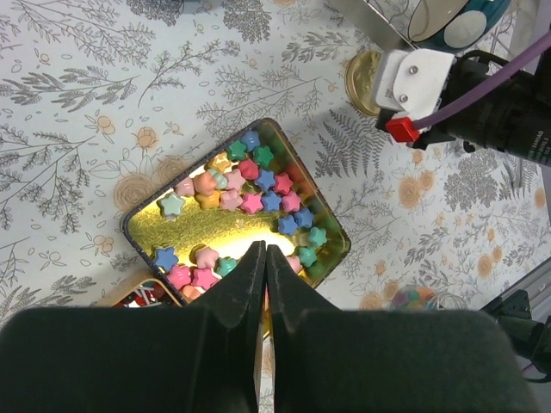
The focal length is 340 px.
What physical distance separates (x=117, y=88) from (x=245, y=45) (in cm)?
14.5

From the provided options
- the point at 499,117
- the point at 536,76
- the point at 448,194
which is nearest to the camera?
the point at 536,76

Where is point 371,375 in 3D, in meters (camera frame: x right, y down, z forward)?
(0.009, 0.015, 0.029)

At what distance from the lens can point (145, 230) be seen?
0.316 m

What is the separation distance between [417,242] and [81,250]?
1.411ft

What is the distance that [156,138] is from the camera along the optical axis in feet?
1.067

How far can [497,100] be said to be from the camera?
26.2cm

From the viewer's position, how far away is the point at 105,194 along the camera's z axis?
0.305 metres

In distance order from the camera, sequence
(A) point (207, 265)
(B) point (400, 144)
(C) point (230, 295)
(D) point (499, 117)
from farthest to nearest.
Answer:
1. (B) point (400, 144)
2. (A) point (207, 265)
3. (D) point (499, 117)
4. (C) point (230, 295)

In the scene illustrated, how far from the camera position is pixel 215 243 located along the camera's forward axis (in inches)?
13.69

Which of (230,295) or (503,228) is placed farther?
(503,228)

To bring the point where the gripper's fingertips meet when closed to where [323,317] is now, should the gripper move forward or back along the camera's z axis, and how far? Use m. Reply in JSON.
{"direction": "back", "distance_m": 0.116}

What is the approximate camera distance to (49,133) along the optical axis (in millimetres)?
285

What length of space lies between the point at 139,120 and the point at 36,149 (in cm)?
8.9

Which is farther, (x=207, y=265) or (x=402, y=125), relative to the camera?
(x=207, y=265)

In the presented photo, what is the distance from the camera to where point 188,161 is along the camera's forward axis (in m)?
0.339

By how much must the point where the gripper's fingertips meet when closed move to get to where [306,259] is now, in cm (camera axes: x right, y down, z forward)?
(4.4, 3.8, 23.3)

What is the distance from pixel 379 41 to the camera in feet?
1.248

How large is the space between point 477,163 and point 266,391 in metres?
0.582

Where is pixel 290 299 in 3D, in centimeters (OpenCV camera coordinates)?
(0.5, 2.2, 8.4)

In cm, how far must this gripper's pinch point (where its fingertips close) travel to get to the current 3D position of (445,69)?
19.0

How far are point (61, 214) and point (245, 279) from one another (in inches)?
10.13

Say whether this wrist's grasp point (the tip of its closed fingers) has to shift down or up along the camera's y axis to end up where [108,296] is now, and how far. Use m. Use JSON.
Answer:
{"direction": "down", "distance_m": 0.060}

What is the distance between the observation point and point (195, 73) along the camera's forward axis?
343 millimetres

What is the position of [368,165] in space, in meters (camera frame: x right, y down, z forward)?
(0.133, -0.058, 0.448)

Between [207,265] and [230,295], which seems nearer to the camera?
[230,295]

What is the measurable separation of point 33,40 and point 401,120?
1.002 feet
